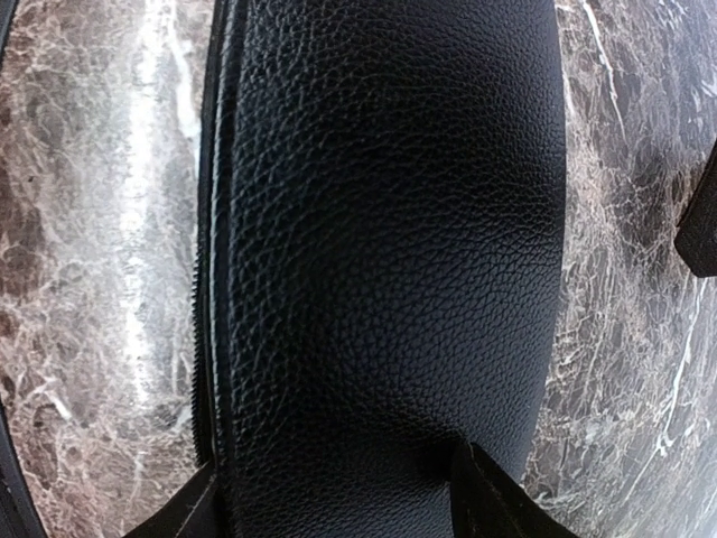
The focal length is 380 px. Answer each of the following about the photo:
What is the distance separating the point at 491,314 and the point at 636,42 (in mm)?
170

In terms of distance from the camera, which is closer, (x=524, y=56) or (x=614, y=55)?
(x=524, y=56)

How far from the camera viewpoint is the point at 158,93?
9.2 centimetres

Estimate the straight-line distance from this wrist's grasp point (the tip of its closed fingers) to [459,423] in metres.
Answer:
0.032

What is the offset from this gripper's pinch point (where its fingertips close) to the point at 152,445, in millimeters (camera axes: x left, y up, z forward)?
(63, -4, 9)

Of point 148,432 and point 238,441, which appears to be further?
point 148,432

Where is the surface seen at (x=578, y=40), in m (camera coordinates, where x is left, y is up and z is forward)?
(-0.098, 0.097, 0.123)

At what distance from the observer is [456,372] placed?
9.3 cm

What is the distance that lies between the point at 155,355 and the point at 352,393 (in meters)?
0.061

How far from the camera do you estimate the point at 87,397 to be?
0.096 metres

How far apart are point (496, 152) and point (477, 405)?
69 millimetres

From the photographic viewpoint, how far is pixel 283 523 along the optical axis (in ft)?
0.253

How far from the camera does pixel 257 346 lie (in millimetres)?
71

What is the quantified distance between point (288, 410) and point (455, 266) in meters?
0.051

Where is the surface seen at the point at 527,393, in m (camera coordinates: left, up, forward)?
(-0.057, -0.039, 0.108)

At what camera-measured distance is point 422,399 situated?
0.089m

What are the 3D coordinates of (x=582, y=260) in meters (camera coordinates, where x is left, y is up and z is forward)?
(-0.092, 0.004, 0.133)

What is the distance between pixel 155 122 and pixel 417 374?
0.097m

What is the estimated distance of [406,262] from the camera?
84mm

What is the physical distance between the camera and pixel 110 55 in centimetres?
8.7

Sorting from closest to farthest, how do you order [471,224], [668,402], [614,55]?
[471,224] < [614,55] < [668,402]

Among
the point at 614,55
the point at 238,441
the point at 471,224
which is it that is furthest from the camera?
the point at 614,55

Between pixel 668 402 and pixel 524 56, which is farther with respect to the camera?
pixel 668 402

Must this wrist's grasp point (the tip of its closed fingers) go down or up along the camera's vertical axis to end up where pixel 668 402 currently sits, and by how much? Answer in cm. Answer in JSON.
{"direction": "down", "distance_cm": 2.9}

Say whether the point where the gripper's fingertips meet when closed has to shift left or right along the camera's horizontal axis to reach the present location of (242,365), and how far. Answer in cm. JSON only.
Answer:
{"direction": "left", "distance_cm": 2.1}

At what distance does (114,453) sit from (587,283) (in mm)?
185

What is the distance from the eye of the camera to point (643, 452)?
167mm
